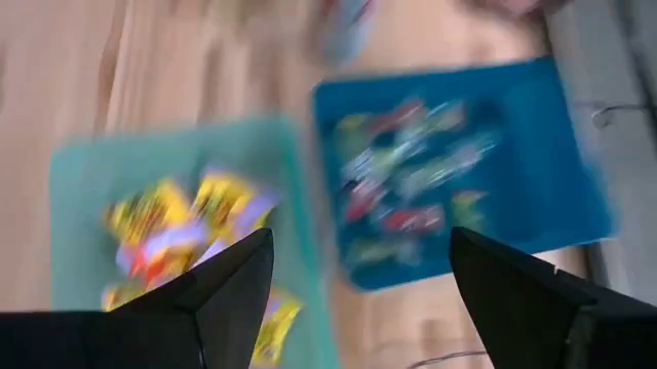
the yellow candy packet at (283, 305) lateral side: left
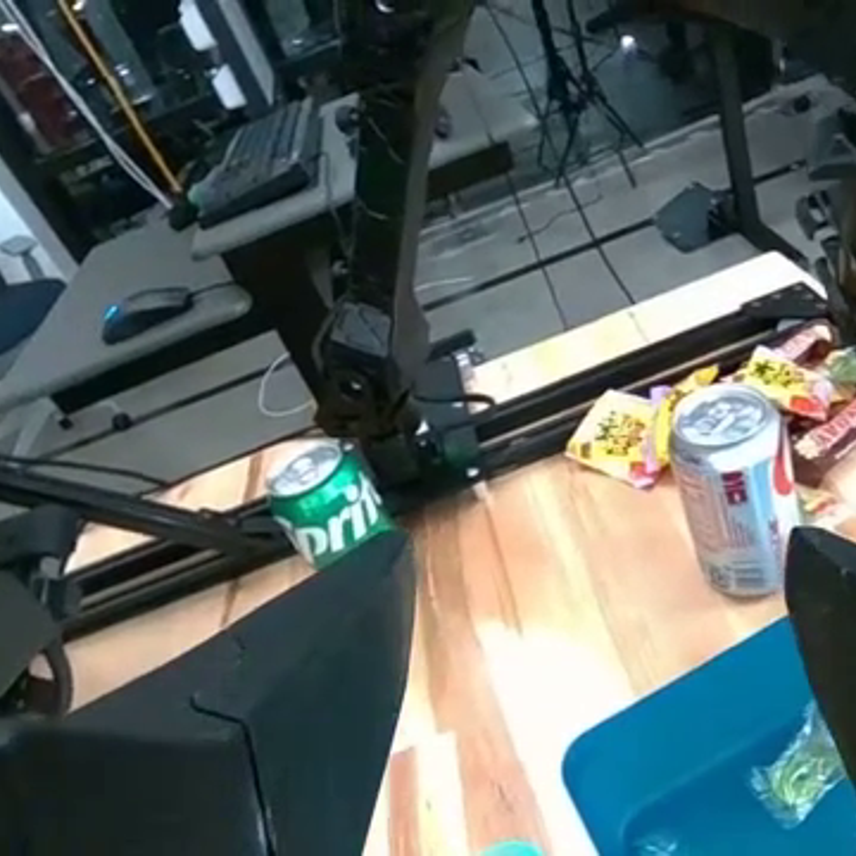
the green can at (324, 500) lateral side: left
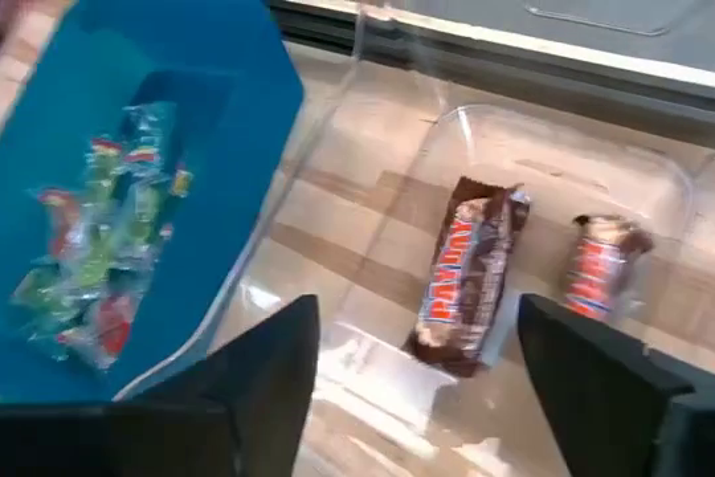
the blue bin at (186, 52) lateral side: left
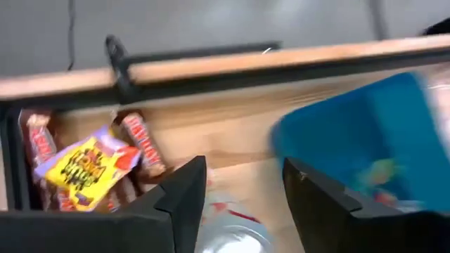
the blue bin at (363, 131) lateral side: right
